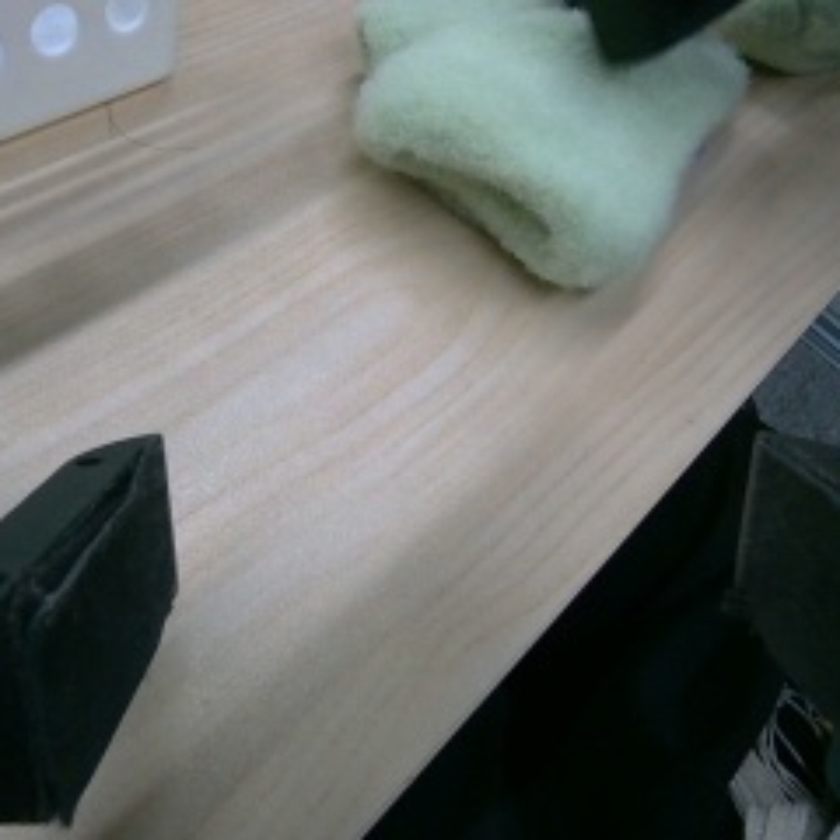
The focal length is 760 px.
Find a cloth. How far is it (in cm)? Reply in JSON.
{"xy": [551, 141], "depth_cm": 15.4}
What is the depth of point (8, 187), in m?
0.145
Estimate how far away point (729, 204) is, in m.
0.200
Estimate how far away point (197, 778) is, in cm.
10.5
